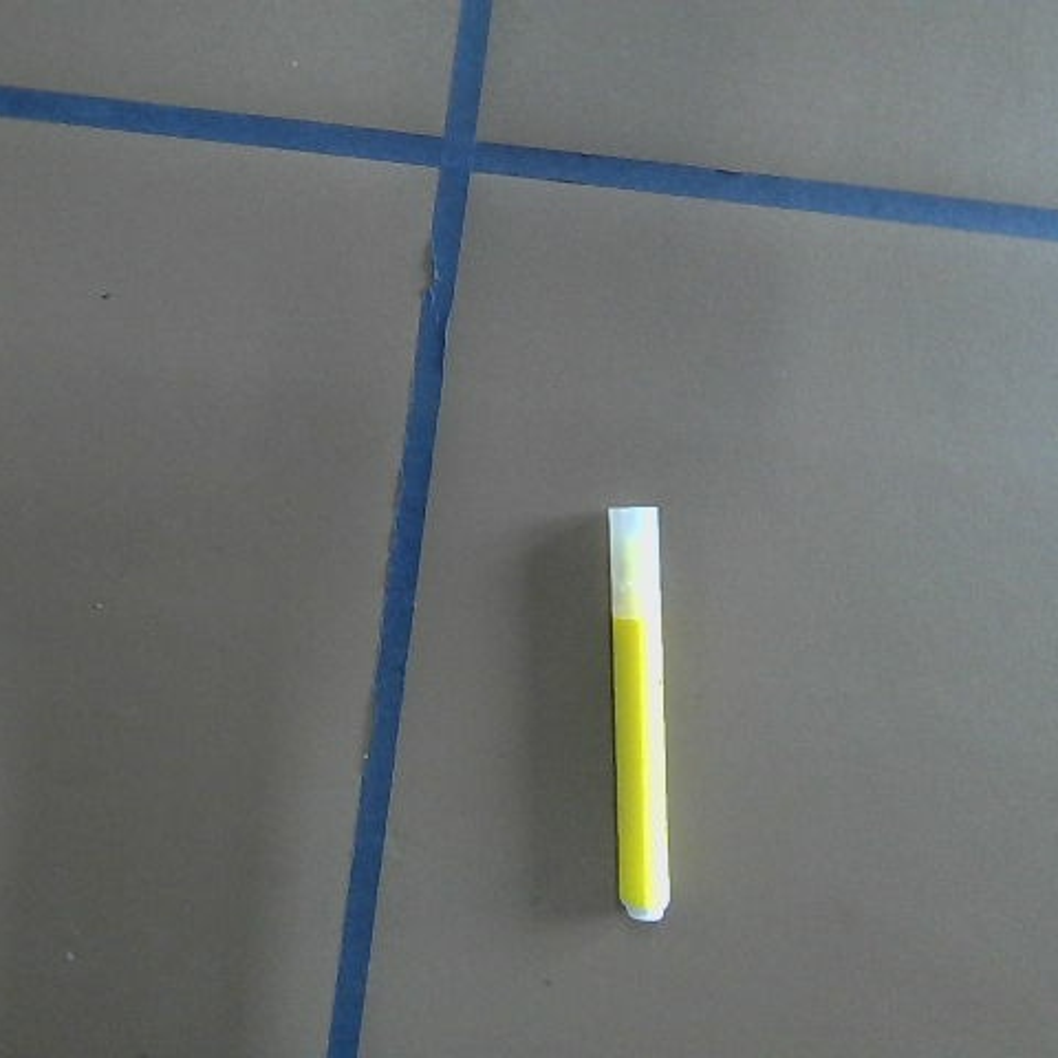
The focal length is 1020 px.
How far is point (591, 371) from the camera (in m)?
0.339
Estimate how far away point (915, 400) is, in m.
0.338
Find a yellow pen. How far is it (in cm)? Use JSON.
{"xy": [638, 651], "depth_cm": 33.1}
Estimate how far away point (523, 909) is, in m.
0.340
